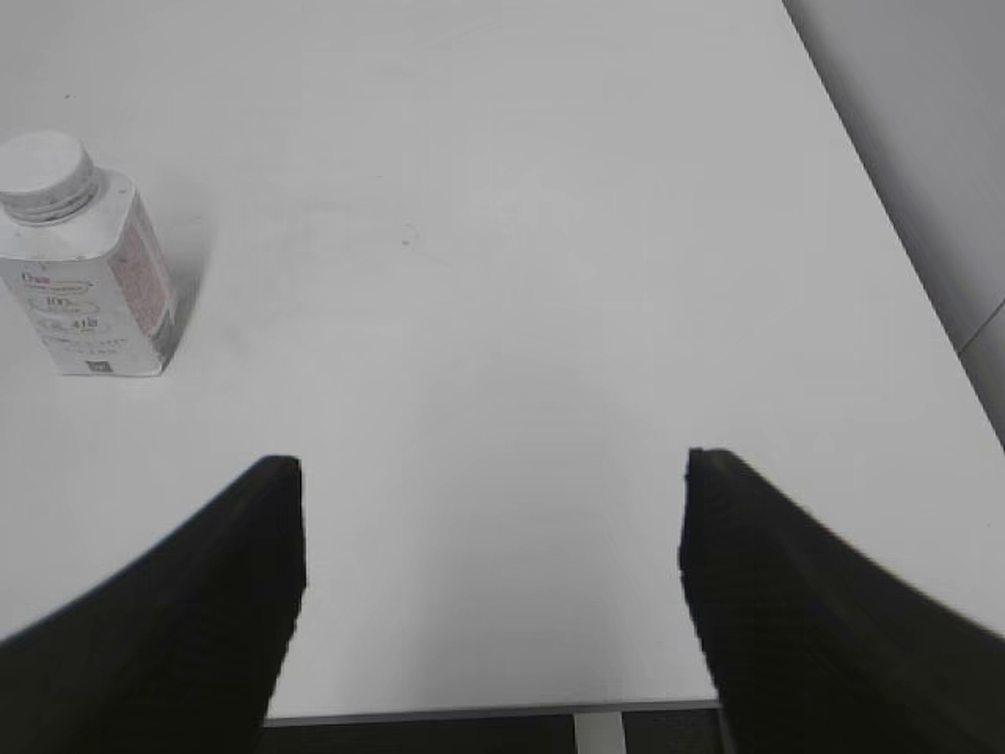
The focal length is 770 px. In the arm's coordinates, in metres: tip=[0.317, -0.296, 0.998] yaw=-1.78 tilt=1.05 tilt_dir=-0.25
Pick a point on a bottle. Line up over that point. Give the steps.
Bottle: pixel (82, 263)
Spot straight below the gripper: (457, 751)
Offset right in the image ≈ -0.165 m
Offset up in the image ≈ 0.179 m
Image right, in the arm's axes = (cos(yaw), sin(yaw)) = (cos(-1.78), sin(-1.78)) = (-0.208, -0.978)
Image up, in the arm's axes = (-sin(yaw), cos(yaw)) = (0.978, -0.208)
Move = offset right · image right + offset up · image up = -0.165 · (-0.208, -0.978) + 0.179 · (0.978, -0.208) = (0.209, 0.124) m
Goal = tip + move = (0.317, -0.296) + (0.209, 0.124) = (0.526, -0.172) m
Length of the move = √(0.209² + 0.124²) = 0.243 m
Already lined up (within 0.02 m)? 0.243 ≥ 0.02, so no
